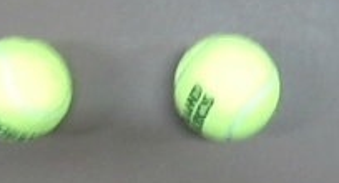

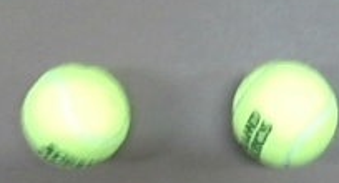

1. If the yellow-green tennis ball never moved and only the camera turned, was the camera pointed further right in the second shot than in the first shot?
No.
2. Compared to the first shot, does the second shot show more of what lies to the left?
Yes.
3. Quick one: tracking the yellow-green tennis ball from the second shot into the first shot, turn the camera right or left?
Left.
